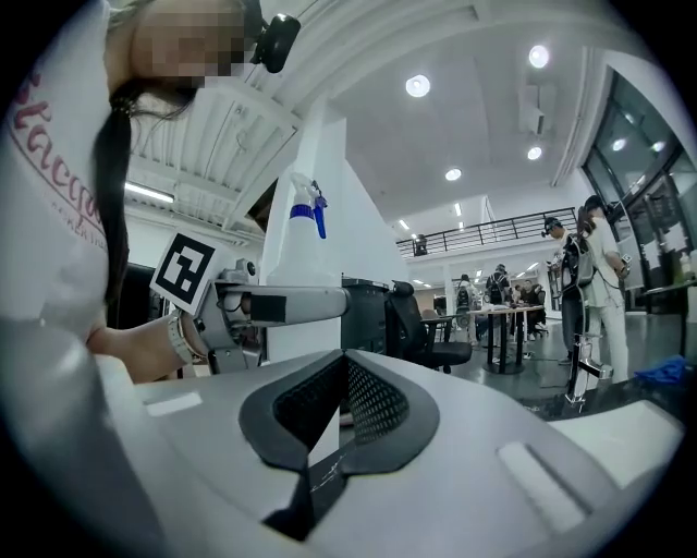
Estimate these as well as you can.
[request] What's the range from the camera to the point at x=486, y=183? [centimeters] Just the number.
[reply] 385.6
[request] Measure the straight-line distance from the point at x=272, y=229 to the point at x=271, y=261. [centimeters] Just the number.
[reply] 31.6
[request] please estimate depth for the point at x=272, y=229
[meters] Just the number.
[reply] 1.399
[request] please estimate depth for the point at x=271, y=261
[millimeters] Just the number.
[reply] 1314
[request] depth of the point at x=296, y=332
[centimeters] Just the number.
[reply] 53.7
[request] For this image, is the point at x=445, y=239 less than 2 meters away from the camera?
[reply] nope
